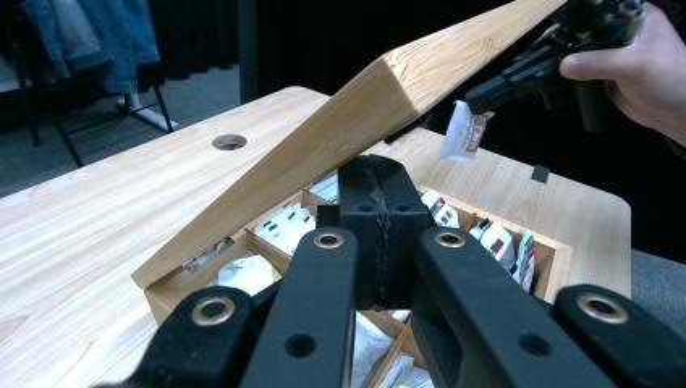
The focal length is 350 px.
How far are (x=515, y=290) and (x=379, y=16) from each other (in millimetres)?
1145

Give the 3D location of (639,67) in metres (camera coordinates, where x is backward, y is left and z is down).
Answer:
(-0.288, -0.245, -0.105)

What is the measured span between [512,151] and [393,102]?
1.085 m

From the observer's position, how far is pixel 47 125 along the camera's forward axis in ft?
5.953

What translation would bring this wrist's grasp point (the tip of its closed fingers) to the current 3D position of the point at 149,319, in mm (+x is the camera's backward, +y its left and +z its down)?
(-172, 167, 100)

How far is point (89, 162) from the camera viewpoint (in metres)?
1.601

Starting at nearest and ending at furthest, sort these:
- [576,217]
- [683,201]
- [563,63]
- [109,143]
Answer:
[563,63] < [576,217] < [683,201] < [109,143]

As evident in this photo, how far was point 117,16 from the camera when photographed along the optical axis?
1.282m

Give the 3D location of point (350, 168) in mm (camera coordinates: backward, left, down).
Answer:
(-117, -2, -8)

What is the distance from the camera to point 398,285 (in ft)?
0.296

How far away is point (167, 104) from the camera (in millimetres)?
2290

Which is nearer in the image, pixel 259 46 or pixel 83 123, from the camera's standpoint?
pixel 259 46

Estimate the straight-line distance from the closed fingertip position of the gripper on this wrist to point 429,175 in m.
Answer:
0.392

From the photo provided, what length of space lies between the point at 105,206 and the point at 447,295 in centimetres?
42.9

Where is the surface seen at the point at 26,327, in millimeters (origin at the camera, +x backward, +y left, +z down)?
(-270, 245, 103)

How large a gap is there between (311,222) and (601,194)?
16.51 inches

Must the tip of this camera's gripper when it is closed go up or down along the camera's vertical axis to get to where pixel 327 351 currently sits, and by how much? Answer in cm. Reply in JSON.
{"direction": "down", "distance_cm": 2.0}

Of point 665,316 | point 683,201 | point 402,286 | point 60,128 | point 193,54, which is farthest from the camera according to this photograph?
point 193,54

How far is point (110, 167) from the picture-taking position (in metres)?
0.447

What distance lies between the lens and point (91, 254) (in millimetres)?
331

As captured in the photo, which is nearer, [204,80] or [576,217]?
[576,217]

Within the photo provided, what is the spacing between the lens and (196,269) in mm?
241

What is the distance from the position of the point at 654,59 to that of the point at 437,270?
0.344 m

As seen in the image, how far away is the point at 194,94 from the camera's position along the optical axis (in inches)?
96.70

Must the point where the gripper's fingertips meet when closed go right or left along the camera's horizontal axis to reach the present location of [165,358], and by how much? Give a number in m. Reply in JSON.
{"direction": "left", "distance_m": 0.036}

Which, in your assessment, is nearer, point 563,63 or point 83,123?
point 563,63

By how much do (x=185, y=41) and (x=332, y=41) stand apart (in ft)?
6.050
